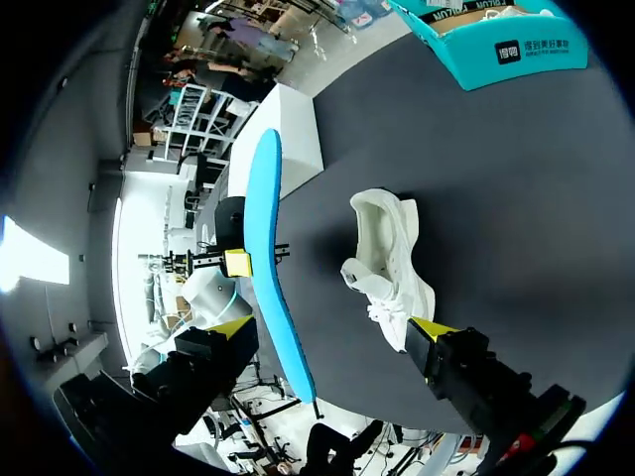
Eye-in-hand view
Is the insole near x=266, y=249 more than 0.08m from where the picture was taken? yes
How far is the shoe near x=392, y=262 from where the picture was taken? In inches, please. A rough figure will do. 11
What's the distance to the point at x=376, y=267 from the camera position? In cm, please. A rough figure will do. 38
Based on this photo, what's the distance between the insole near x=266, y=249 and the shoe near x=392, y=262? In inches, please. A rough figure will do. 7
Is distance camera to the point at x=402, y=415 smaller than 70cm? yes
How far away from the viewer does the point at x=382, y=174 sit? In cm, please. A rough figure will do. 41
